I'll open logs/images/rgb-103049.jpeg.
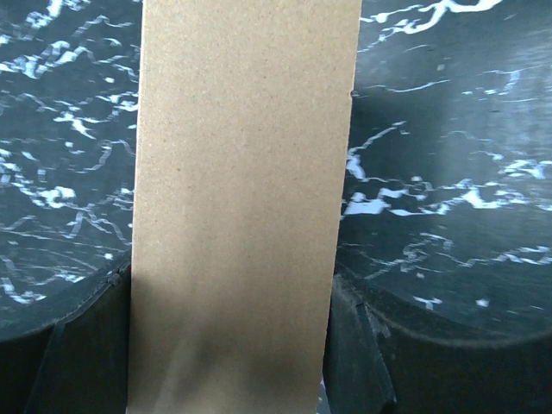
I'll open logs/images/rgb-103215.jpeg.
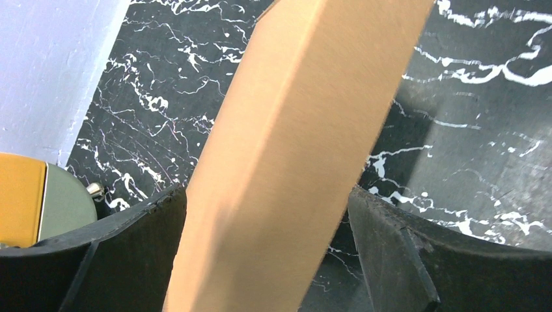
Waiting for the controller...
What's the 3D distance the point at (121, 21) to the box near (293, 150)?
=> 53.4 centimetres
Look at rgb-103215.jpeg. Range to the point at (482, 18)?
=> 24.6 centimetres
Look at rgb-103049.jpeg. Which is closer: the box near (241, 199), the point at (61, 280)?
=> The box near (241, 199)
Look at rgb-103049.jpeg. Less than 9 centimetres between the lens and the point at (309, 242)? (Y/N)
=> N
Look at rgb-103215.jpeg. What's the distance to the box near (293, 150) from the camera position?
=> 13.2 centimetres
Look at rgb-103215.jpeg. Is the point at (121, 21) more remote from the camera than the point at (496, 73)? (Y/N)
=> Y
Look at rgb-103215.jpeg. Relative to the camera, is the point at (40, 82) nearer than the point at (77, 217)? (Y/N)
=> N
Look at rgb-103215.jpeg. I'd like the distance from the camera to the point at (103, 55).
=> 51.6 centimetres
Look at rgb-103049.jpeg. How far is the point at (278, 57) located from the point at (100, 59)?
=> 34.5 centimetres
